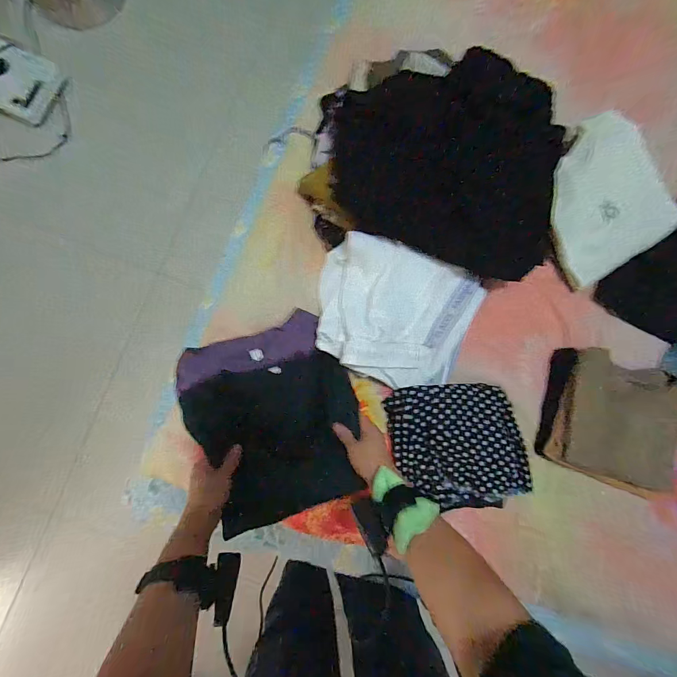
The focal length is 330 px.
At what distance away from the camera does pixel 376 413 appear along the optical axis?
0.607 meters

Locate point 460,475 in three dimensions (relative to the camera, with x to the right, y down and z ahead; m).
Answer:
(0.216, 0.242, 0.589)

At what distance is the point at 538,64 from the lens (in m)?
0.694

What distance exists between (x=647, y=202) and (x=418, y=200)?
0.406m

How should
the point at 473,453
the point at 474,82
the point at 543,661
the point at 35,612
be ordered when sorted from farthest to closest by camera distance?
the point at 35,612
the point at 473,453
the point at 474,82
the point at 543,661

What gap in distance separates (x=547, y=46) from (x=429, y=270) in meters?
0.569

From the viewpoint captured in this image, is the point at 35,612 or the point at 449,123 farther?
the point at 35,612

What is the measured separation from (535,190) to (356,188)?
28.8cm

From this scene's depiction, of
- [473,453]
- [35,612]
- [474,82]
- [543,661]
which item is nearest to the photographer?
[543,661]

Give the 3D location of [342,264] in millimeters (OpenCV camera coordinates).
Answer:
(7, -128, 580)

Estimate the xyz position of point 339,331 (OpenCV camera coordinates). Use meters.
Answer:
(0.001, -0.011, 0.558)

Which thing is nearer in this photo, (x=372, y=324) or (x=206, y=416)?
(x=206, y=416)

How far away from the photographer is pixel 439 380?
0.616 m

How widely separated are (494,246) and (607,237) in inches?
9.15

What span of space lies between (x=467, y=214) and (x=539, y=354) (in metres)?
0.310

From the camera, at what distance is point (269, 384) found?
1.820 feet

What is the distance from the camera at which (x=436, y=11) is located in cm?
71.3

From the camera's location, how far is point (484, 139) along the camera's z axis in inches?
20.48

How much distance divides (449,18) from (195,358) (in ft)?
2.860

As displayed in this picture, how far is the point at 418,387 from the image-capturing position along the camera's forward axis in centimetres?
58.1

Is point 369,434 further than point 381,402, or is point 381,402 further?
point 381,402

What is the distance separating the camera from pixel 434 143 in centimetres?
51.9

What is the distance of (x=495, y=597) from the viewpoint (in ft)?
1.093
